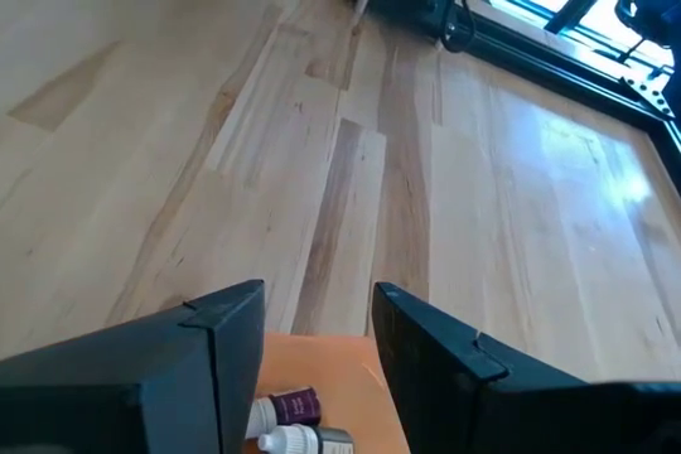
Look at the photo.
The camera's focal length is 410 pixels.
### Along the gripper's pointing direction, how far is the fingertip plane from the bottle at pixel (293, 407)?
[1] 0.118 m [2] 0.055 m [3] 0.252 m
[2] 0.055 m

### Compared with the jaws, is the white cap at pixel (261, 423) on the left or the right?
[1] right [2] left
[2] left

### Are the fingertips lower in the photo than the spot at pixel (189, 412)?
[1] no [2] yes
[1] no

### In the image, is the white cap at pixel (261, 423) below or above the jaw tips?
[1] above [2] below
[2] below

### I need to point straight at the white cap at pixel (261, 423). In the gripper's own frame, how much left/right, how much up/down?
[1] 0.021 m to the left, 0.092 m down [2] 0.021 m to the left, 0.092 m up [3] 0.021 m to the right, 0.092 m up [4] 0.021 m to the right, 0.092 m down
[1] 0.021 m to the left, 0.092 m down

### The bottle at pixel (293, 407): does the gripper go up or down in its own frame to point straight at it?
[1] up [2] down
[2] down

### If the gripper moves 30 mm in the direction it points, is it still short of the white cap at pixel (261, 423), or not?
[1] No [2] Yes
[2] Yes

